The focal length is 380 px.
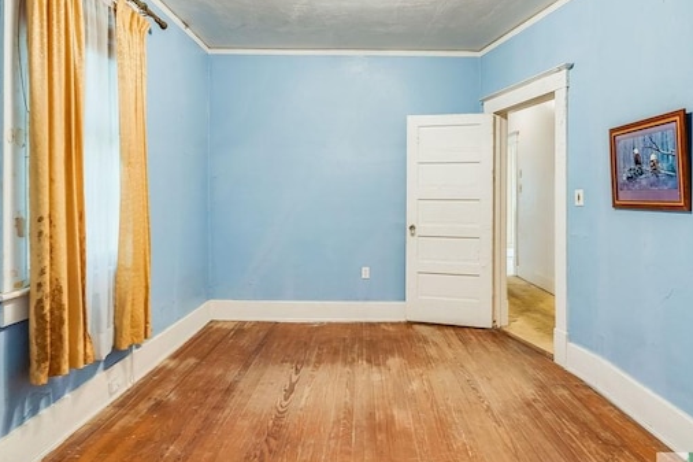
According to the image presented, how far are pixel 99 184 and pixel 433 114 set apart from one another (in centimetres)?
296

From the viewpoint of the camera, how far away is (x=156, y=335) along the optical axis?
296 cm

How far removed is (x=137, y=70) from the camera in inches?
97.2

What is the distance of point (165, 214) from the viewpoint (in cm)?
307

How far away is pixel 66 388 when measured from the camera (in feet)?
6.76

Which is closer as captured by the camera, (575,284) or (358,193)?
(575,284)

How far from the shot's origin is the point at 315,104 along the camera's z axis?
12.8ft

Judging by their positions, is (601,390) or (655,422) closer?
(655,422)

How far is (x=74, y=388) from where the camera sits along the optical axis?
2.12 m

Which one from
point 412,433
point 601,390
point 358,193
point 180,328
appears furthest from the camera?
point 358,193

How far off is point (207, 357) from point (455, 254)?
2.36 m

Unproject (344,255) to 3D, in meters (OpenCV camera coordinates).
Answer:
(-0.01, 0.25, 3.97)

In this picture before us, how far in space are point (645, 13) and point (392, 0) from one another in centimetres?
161

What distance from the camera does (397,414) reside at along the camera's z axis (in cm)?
221

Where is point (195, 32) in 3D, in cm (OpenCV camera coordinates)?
(-136, -180, 346)

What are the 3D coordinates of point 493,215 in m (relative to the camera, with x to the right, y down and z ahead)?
(1.41, -0.15, 3.61)

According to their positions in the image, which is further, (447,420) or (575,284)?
(575,284)

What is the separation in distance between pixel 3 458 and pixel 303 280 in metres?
2.53

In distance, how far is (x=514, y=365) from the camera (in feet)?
9.40

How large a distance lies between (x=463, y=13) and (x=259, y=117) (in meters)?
2.12

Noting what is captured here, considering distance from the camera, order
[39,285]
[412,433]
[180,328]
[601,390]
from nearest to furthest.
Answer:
[39,285] < [412,433] < [601,390] < [180,328]

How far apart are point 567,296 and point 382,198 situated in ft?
6.20

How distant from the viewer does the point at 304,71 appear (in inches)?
152
